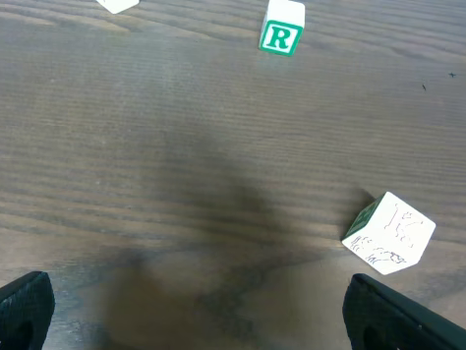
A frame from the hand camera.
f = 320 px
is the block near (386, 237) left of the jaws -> No.
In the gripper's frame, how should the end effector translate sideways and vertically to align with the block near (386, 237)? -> Right by 103 mm and down by 31 mm.
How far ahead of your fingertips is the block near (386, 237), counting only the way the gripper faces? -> 68 mm.
